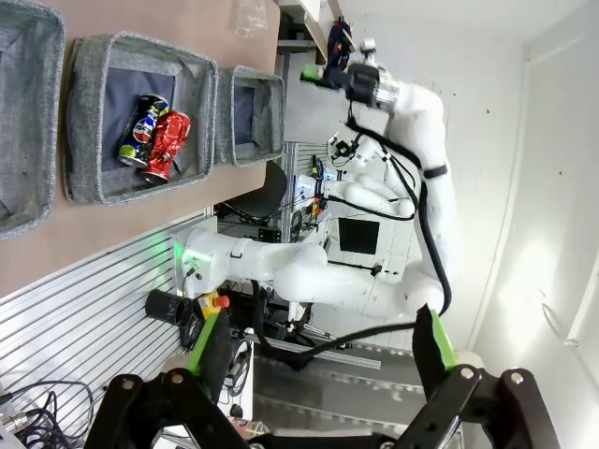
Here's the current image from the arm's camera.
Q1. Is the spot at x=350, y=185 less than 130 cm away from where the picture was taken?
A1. no

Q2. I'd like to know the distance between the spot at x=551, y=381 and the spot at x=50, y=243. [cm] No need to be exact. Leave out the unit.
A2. 259

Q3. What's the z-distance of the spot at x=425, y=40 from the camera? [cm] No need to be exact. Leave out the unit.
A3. 295

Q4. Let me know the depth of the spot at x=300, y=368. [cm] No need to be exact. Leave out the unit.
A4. 369

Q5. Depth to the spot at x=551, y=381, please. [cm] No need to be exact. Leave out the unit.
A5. 166

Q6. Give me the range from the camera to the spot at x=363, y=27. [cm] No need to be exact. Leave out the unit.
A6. 308

